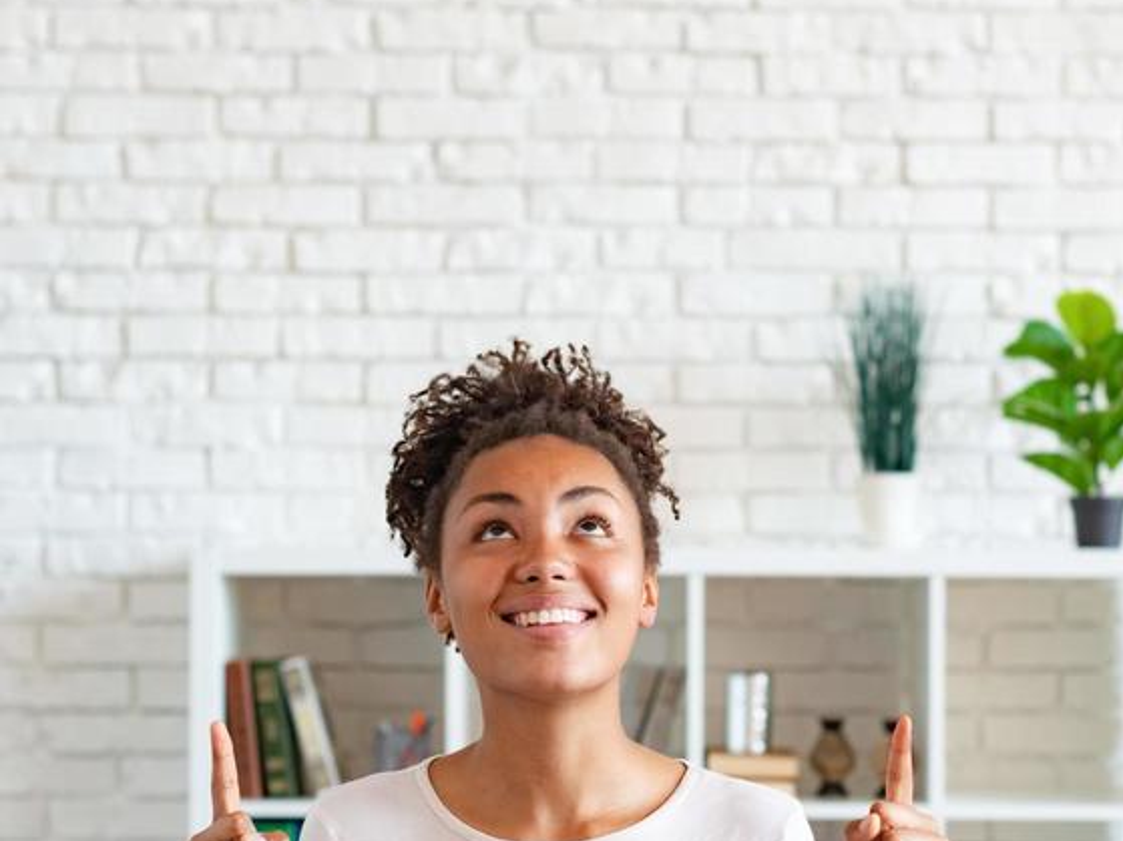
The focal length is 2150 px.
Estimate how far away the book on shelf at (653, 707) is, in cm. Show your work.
Edge pixels: (663, 666), (650, 747)
True size ≈ 13.5 cm
Size in the image = √((663 - 650)² + (747 - 666)²) = 82 px
Distance from the camera = focal length × true size / size in the image = 2150 × 13.5 / 82 = 354.0 cm
